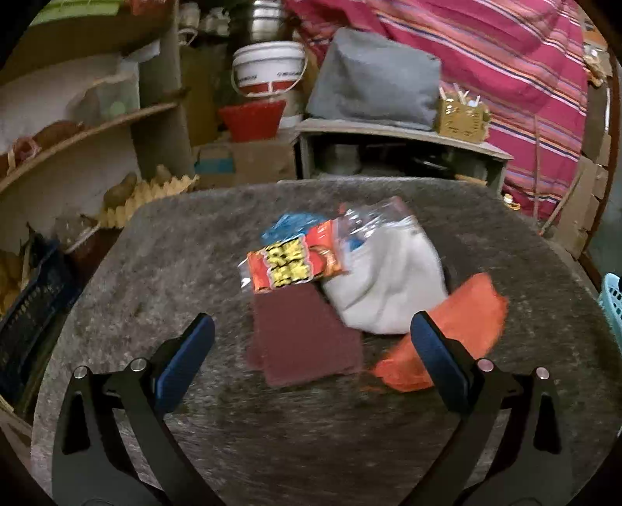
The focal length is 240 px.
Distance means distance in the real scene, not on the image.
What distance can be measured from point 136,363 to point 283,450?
0.111m

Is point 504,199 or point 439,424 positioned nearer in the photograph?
point 439,424

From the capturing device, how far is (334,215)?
1.083ft

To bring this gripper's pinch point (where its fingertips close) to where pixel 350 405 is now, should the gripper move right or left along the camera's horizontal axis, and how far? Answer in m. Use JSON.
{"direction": "right", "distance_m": 0.028}

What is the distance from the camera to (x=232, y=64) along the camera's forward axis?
732 millimetres

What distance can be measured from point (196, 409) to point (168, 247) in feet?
0.728

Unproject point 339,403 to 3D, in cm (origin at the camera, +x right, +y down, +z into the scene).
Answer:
(2.0, 10.6, 14.0)

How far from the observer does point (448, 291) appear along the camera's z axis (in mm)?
170

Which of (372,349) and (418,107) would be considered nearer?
(372,349)

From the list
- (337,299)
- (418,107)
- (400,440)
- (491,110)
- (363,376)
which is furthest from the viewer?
(491,110)

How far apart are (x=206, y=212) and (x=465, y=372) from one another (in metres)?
0.372

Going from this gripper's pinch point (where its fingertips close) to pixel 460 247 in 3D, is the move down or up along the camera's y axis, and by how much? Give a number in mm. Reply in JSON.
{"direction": "up", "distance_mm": 36}

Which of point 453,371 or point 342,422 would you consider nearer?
point 453,371

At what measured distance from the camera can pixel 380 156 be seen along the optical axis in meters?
0.887

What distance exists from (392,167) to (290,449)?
97.2 centimetres

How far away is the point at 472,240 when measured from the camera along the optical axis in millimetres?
277

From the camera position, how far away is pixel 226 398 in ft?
0.464

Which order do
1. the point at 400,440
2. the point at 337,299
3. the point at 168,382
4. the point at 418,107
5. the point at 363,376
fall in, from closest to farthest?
the point at 168,382
the point at 400,440
the point at 363,376
the point at 337,299
the point at 418,107

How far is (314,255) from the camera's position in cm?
19.6

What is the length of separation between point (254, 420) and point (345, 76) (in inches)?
36.89

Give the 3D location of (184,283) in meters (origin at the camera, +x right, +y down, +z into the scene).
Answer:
(-0.139, 0.038, 0.235)

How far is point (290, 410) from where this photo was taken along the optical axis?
0.448ft

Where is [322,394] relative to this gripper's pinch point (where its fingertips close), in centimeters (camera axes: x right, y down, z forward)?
(0.8, 6.8, 1.6)

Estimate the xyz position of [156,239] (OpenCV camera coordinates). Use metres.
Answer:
(-0.228, -0.013, 0.301)

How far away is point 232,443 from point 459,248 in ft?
0.820

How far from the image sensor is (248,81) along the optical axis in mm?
751

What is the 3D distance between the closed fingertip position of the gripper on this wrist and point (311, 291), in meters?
0.064
